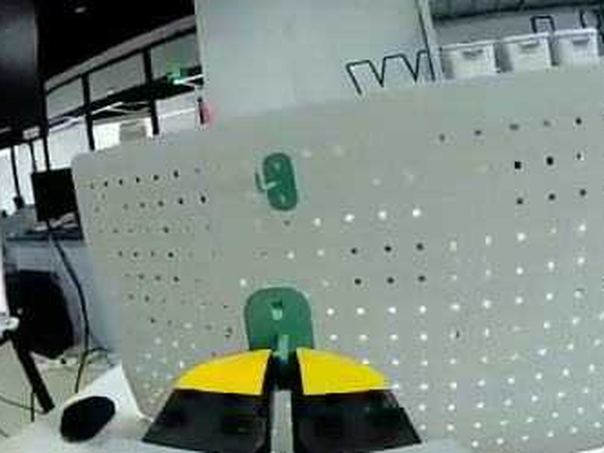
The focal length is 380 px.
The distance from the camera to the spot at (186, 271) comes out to 36.3 centimeters.
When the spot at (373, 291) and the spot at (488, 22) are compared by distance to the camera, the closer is the spot at (373, 291).
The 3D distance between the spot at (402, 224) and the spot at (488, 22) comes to 273.2 centimeters.
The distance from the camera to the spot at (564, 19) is 207.3 centimeters.
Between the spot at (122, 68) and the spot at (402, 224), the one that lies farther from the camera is the spot at (122, 68).
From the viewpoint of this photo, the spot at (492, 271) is 26.3 centimeters away.
